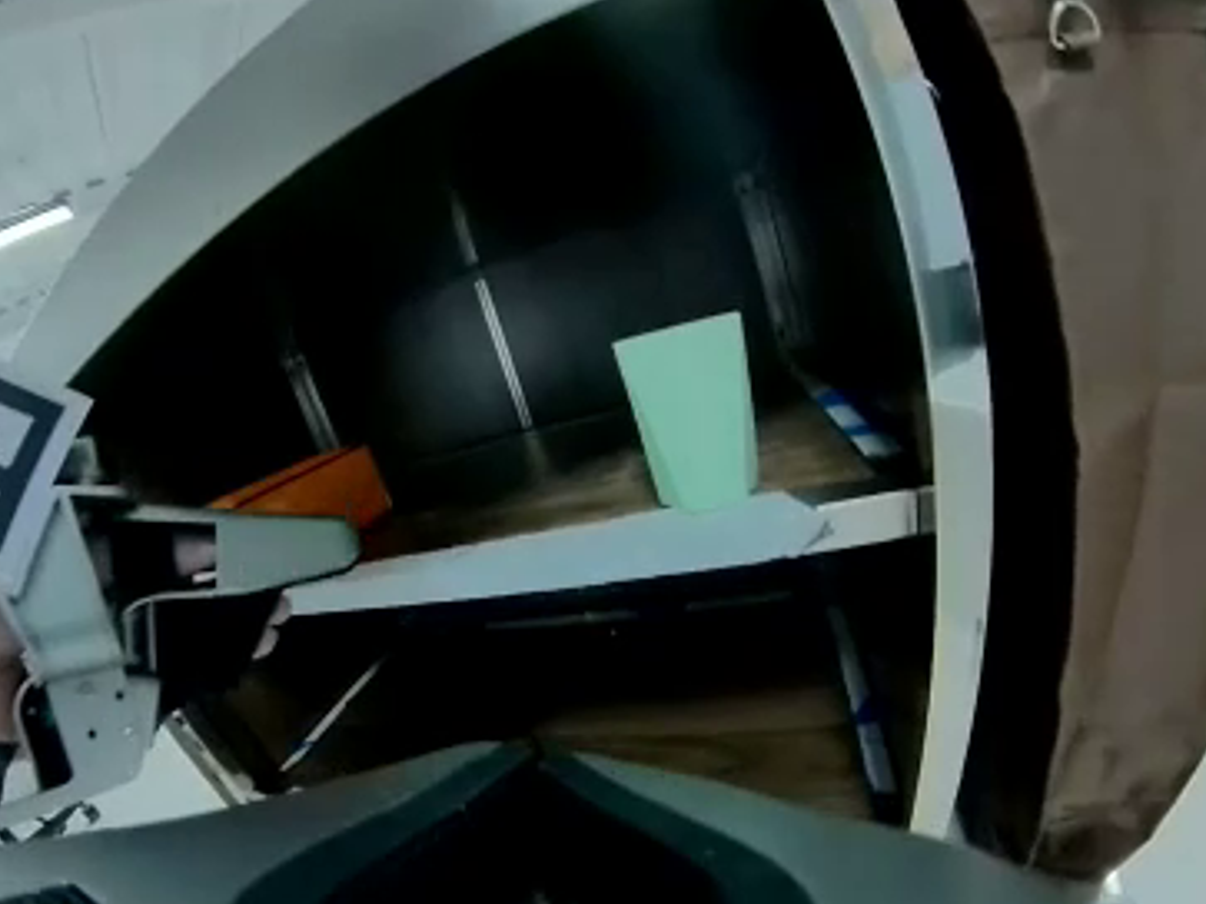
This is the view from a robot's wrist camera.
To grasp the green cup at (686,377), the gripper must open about 0.056 m.
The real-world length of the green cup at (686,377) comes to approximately 0.092 m.
